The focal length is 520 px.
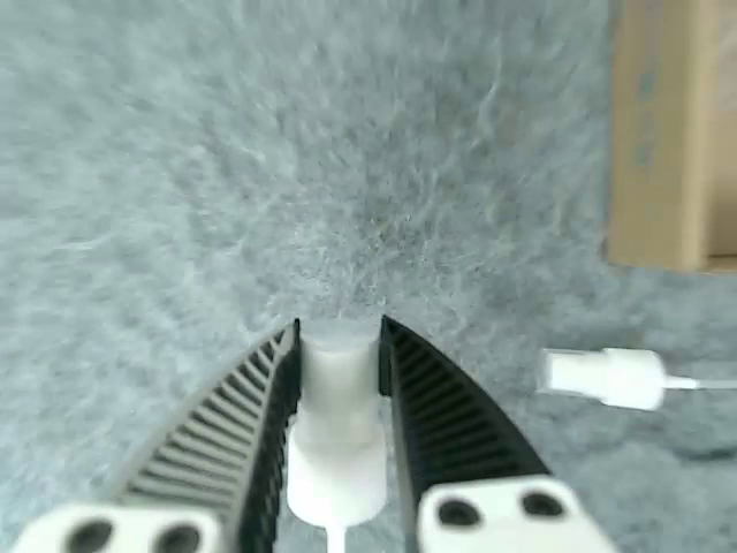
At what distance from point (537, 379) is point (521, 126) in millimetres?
94

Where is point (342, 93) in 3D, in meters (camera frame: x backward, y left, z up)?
(-0.183, 0.009, 0.066)

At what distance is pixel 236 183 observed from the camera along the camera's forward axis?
0.189 m

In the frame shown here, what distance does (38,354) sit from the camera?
0.200 m

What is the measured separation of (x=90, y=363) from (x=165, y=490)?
0.460 feet

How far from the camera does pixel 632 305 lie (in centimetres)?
19.4

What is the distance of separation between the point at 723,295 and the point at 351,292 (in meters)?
0.137

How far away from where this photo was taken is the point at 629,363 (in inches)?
7.28

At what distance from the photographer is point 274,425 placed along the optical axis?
101 mm

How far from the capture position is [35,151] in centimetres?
18.9

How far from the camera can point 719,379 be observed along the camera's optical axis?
197 mm

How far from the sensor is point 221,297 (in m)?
0.195

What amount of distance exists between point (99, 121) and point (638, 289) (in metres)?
0.205

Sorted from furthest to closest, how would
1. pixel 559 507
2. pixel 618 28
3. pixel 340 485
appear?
pixel 618 28 > pixel 340 485 > pixel 559 507

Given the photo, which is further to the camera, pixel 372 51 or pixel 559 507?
pixel 372 51

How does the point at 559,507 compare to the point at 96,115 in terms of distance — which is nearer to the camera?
the point at 559,507

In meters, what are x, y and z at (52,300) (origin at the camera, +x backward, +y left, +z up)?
(-0.197, 0.119, -0.007)

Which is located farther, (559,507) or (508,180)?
(508,180)

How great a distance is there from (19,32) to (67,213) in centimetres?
6.5

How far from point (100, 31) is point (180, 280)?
0.298ft

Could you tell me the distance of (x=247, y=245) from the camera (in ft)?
0.631

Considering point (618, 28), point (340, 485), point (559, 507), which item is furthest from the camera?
point (618, 28)

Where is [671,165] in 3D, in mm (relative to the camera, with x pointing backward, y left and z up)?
(-152, -89, 34)
